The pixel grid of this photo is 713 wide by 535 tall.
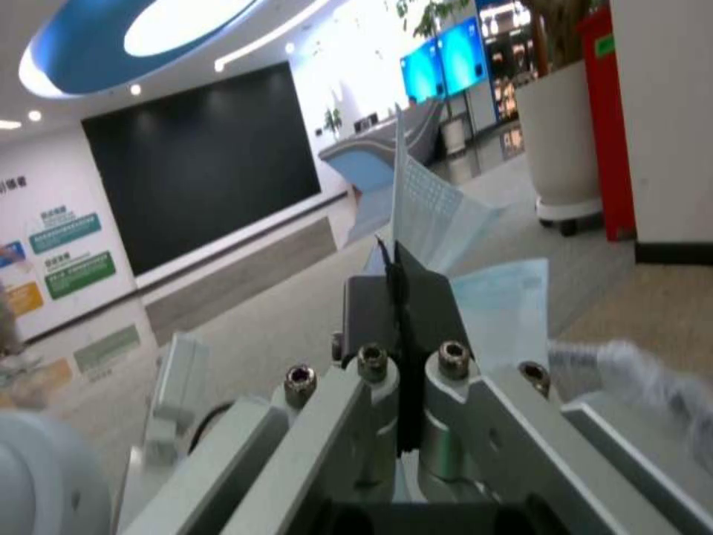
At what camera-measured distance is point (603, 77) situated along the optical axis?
3.670 feet

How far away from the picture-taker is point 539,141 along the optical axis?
4.647ft

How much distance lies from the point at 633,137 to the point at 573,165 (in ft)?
1.197

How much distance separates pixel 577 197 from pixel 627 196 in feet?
0.733

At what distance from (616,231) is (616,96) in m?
0.331

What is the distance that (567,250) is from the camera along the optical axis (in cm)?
128.4

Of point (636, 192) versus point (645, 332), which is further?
point (636, 192)

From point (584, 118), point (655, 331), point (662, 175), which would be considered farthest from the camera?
point (584, 118)

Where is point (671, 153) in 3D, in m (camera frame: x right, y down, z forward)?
(0.812, -0.222, 0.933)

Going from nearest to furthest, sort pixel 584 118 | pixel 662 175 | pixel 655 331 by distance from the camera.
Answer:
pixel 655 331 < pixel 662 175 < pixel 584 118

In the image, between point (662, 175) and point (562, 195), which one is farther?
point (562, 195)

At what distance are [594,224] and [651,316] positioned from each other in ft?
2.116

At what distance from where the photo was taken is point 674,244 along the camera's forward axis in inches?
38.28

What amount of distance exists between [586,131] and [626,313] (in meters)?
0.644

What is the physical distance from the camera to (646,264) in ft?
3.332

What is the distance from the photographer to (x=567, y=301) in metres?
1.012

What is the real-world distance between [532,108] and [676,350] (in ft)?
2.889

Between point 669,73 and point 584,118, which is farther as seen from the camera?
point 584,118

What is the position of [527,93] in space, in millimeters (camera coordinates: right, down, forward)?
(642, -494, 1366)

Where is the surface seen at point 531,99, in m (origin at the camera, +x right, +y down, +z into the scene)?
(0.656, -0.476, 1.365)

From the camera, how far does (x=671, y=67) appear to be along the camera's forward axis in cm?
88.2

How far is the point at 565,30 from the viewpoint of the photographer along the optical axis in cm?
134.5

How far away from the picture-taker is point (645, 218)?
3.364 feet
